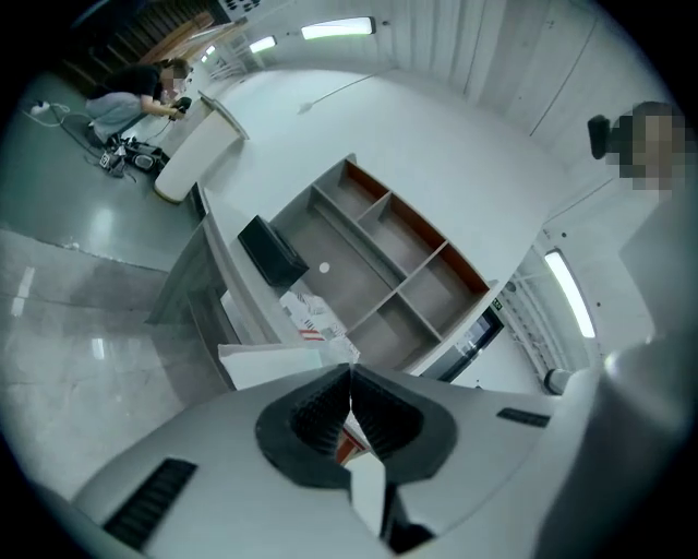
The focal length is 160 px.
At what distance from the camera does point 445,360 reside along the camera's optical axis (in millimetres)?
2652

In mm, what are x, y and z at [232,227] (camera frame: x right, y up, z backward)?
(-383, 179, -470)

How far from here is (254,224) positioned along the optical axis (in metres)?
0.44

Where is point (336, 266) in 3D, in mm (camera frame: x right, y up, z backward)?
(-54, 68, -777)

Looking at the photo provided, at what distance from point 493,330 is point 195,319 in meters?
4.04

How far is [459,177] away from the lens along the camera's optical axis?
0.73 meters

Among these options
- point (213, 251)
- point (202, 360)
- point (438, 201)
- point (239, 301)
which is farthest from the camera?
point (438, 201)

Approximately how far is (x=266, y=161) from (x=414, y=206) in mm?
1143

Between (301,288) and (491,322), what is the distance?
11.742 ft

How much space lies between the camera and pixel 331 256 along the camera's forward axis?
2.589ft

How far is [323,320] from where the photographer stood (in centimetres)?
47.9

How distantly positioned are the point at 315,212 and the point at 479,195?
2.961ft

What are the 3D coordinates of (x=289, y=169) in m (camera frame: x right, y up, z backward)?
(-0.394, 0.756, -0.956)

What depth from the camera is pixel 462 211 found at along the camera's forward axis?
0.70m

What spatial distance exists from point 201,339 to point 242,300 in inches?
17.58

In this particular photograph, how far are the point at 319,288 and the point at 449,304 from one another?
0.61 m

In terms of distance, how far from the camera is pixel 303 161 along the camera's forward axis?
37.18 inches

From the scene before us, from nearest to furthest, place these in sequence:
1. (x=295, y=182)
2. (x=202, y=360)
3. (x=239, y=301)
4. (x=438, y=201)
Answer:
(x=239, y=301), (x=202, y=360), (x=438, y=201), (x=295, y=182)

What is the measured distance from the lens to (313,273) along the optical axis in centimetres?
79.6

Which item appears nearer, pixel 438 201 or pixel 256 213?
pixel 438 201

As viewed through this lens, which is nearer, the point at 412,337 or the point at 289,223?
the point at 412,337

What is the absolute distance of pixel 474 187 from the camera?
704 mm

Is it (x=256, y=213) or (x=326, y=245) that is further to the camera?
(x=256, y=213)
